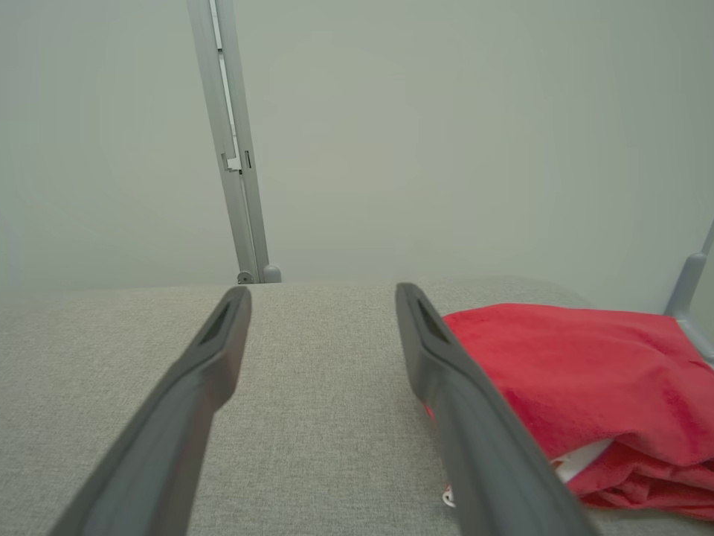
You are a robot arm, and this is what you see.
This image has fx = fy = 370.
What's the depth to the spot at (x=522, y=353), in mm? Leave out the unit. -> 270
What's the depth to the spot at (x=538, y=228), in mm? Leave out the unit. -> 819
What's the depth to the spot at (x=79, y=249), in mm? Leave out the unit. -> 776
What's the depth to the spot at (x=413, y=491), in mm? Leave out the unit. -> 247
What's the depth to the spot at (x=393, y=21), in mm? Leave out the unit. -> 636
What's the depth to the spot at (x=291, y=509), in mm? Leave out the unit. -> 234
